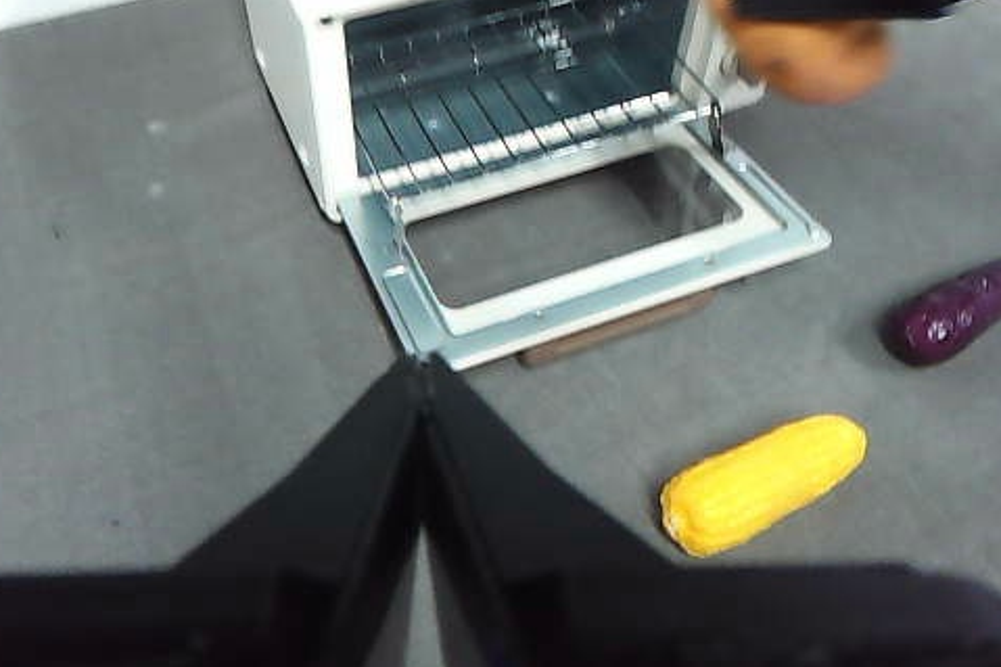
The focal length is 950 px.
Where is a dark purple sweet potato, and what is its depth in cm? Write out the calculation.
Pixel: (949, 316)
Edges: (962, 274), (990, 325)
Size in pixels = √((990 - 962)² + (325 - 274)²) = 58 px
Actual size ≈ 3.5 cm
Depth = focal length · actual size / size in pixels = 950 · 3.5 / 58 = 57.3 cm
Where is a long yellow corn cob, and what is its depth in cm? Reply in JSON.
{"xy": [749, 486], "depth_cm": 51.0}
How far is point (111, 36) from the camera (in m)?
0.864
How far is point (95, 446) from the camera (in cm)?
57.5
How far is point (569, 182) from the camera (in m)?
0.724
